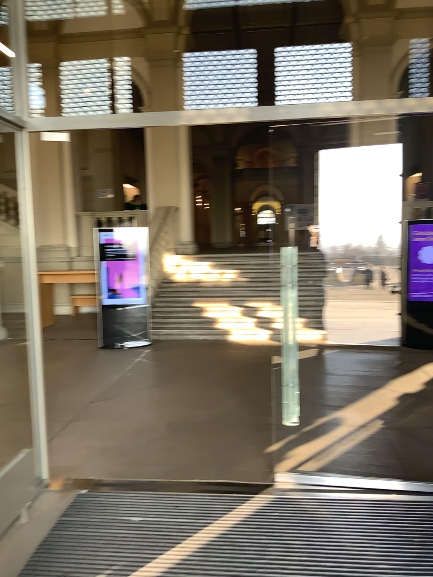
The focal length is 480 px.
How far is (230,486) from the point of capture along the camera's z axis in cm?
305

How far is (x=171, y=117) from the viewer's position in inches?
118

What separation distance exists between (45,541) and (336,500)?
1652 mm

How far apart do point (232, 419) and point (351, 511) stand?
1.59m

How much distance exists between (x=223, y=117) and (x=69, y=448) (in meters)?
2.64

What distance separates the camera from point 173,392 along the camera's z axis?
4980mm

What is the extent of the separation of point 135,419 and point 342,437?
69.6 inches

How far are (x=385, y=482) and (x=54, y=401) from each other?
10.2 feet

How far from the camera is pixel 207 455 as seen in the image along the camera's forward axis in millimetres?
3488

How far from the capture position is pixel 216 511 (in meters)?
2.77

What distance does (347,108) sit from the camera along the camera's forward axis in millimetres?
2736

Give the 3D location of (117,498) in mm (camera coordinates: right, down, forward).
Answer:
(-604, 1327, 2945)

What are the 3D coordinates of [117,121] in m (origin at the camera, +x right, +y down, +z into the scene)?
(-0.61, -1.00, 2.98)

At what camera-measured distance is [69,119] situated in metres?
2.94

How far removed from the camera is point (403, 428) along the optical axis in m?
3.88

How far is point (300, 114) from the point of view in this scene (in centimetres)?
273

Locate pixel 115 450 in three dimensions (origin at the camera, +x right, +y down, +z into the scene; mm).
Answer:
(-754, 1266, 3596)
